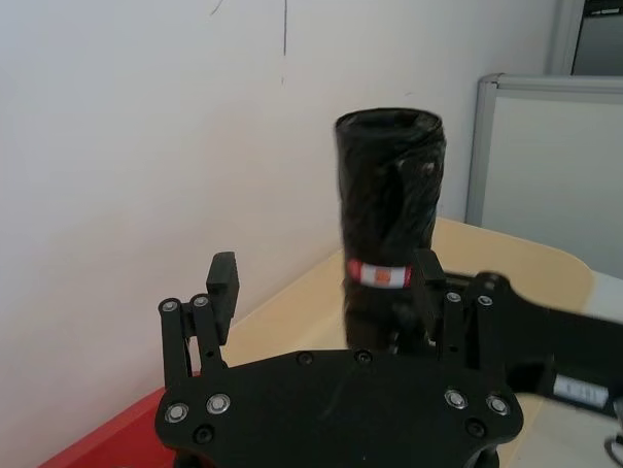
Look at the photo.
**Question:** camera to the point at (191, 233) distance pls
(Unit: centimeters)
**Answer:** 38.4 cm or so.

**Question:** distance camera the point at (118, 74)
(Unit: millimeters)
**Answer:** Maybe 300 mm.

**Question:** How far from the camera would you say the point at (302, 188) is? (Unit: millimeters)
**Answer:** I'd estimate 488 mm.

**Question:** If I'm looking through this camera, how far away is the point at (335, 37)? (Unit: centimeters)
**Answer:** The depth is 45.7 cm.

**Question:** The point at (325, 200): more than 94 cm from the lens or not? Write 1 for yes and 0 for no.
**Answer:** 0

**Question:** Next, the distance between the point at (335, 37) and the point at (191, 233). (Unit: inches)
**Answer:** ~10.8 in

